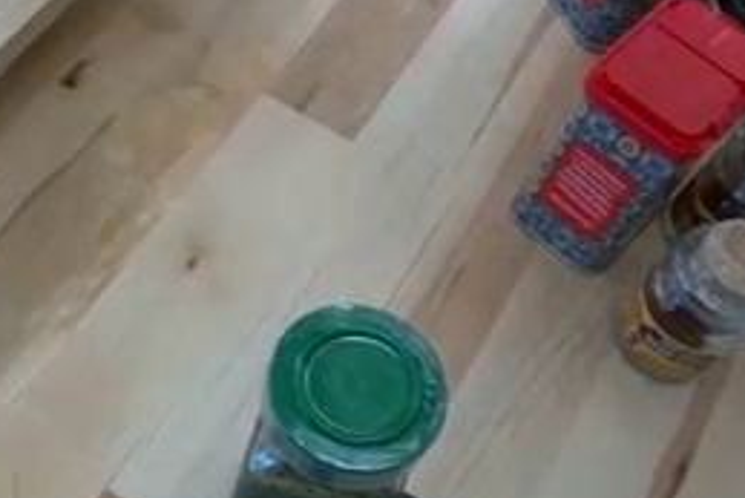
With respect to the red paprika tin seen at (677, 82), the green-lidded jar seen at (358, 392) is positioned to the left in the frame.
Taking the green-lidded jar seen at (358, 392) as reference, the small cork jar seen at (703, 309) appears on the right side in the photo.
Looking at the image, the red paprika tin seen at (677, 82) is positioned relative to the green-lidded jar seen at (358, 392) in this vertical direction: up.
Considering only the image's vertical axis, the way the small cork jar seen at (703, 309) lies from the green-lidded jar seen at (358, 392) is up.
